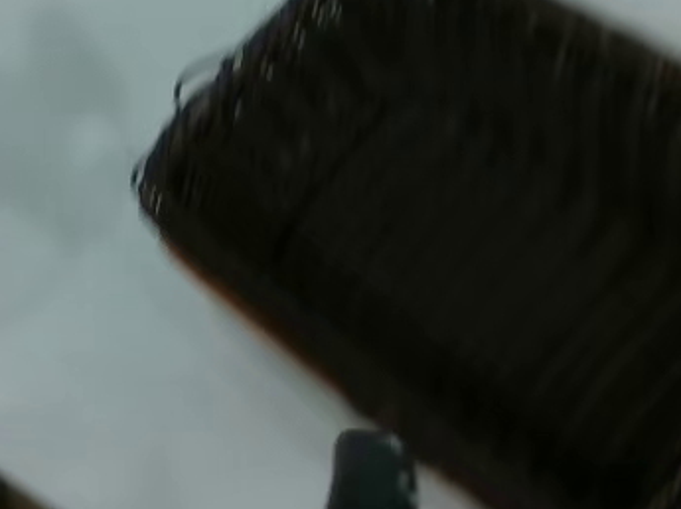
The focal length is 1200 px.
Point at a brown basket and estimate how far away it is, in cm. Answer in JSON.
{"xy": [573, 265], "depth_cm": 62.7}
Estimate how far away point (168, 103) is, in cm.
76.8
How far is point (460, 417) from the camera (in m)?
0.602
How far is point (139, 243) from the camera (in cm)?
72.0
